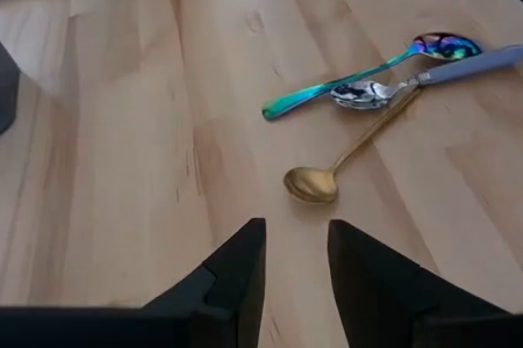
1. The lavender handle near column 502, row 57 is the destination. Which way should the gold spoon near column 310, row 185 be pushed: left or right?
right
2. Can you tell me whether the gripper should move up or down in the image to get away from the iridescent spoon near column 443, row 45?
down
3. Quick question: up or down in the image to get the gripper closer to the lavender-handled silver spoon near column 360, row 95?
up
4. Locate the lavender handle near column 502, row 57 first; is the lavender-handled silver spoon near column 360, row 95 on its left or right side in the image?
left
5. Does the iridescent spoon near column 443, row 45 need moving right or left to be centred horizontally in the frame?
left
6. For the teal handle near column 278, row 107 to end up at the lavender-handled silver spoon near column 360, row 95, does it shift right or left?
right
7. Down or up — which way should the gripper shift in the frame to retreat from the lavender handle near column 502, row 57?
down
